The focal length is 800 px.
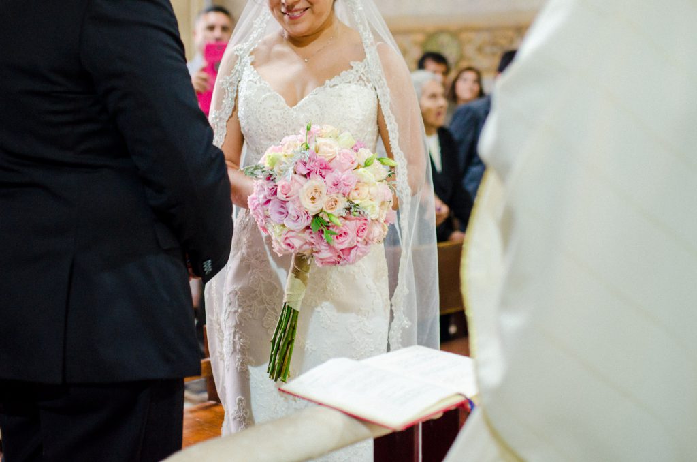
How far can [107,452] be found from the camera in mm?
1926

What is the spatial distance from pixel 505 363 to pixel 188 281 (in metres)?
1.23

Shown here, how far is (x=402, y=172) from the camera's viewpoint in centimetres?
309

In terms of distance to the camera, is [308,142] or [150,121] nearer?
[150,121]

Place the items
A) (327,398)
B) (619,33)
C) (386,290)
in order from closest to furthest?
(619,33), (327,398), (386,290)

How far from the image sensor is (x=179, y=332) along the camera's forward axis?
6.42ft

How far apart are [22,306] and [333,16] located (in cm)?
182

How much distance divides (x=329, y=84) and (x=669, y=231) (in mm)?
2213

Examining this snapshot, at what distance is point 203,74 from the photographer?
5.18 metres

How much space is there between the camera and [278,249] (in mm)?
2744

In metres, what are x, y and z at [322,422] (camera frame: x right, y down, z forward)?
(-0.05, 0.33, 1.40)

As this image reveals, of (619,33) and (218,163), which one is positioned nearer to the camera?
(619,33)

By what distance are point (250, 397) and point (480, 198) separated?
2.26 m

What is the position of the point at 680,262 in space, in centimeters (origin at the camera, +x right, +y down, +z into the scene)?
(41, 4, 99)

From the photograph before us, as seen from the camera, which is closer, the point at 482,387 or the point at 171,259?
the point at 482,387

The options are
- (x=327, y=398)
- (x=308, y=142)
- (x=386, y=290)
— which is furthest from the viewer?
(x=386, y=290)

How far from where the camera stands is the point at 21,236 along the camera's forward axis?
187 centimetres

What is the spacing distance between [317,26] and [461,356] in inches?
66.4

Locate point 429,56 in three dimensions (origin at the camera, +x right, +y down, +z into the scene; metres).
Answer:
(0.79, -1.70, 7.85)

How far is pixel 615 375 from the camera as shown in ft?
3.22

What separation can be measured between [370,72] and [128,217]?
56.5 inches

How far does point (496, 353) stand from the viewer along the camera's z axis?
1037mm

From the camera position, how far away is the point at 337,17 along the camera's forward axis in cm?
324
